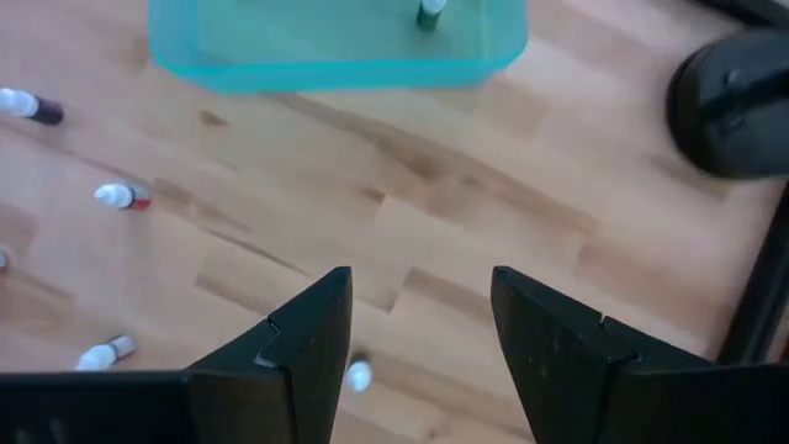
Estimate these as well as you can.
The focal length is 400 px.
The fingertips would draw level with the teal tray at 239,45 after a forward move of 10.3 in.
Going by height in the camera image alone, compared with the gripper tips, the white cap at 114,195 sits higher.
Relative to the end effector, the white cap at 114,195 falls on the left.
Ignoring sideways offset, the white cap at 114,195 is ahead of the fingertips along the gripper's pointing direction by 6.8 in.
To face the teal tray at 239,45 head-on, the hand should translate 5.4 in to the left and 2.9 in up.
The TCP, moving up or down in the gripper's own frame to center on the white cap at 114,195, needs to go 1.1 in down.
